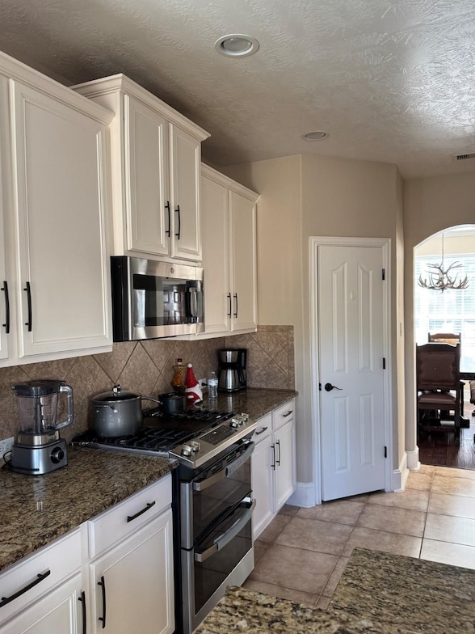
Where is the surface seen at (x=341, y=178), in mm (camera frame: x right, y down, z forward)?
(840, -1120, 3897)

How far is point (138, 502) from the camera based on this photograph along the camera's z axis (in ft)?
6.23

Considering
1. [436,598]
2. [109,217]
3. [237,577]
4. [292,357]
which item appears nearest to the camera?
[436,598]

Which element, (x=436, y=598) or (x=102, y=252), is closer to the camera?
(x=436, y=598)

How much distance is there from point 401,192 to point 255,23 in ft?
9.57

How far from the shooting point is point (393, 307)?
4043 millimetres

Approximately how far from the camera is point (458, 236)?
906 centimetres

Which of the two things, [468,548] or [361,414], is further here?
[361,414]

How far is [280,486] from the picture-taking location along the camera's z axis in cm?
347

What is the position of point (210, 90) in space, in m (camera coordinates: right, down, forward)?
(-0.15, -1.23, 2.63)

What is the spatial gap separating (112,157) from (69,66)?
21.5 inches

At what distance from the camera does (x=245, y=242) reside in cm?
373

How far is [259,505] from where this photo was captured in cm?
307

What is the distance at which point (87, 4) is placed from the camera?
1.84 meters

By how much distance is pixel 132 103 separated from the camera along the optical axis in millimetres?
2242

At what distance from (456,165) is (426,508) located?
114 inches

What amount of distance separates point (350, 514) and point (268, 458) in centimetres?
97

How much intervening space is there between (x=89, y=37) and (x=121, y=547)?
2102 mm

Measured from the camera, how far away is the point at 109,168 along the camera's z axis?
7.24 ft

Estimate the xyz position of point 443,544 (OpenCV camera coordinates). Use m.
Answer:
(1.38, 1.52, 3.19)

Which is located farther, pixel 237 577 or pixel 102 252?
pixel 237 577

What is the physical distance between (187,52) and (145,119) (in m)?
0.36

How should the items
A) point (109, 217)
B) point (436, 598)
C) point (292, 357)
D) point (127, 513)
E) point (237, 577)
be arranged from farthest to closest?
point (292, 357) > point (237, 577) > point (109, 217) > point (127, 513) > point (436, 598)
